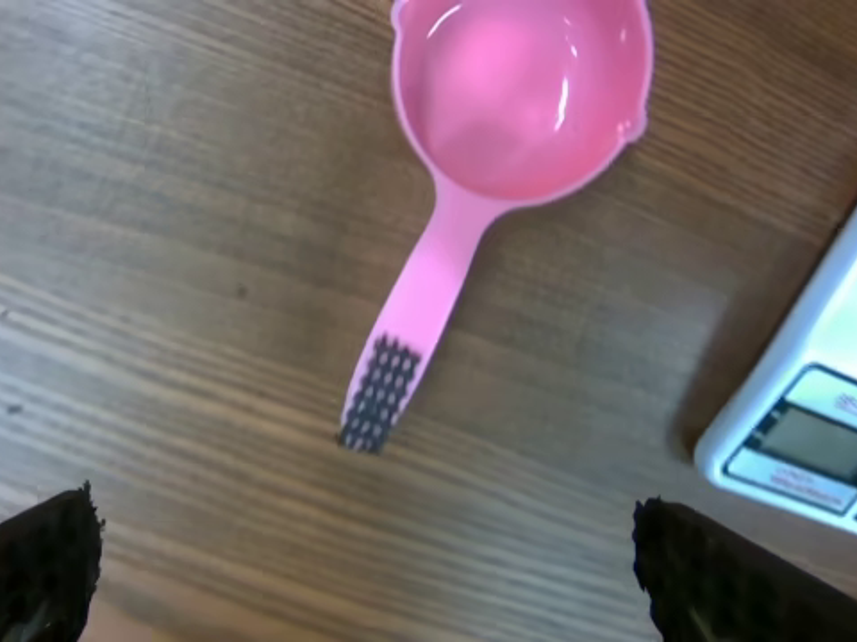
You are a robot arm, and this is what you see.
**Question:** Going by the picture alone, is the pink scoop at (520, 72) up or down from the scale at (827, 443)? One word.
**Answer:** up

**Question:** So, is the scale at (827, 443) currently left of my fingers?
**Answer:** no

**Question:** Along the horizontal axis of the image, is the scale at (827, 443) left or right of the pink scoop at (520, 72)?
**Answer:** right

